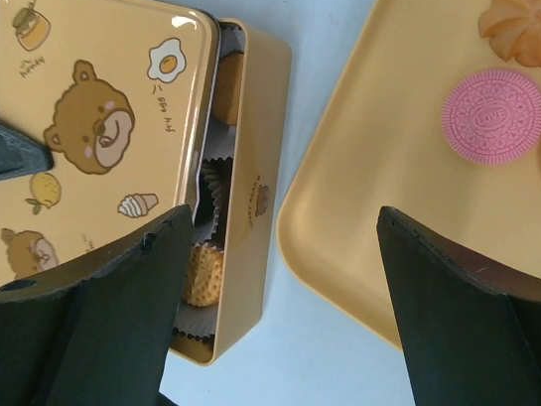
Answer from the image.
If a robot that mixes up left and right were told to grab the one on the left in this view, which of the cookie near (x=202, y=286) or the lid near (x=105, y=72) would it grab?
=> the cookie
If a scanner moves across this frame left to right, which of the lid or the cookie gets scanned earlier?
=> the lid
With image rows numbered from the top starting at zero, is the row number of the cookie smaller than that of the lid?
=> no
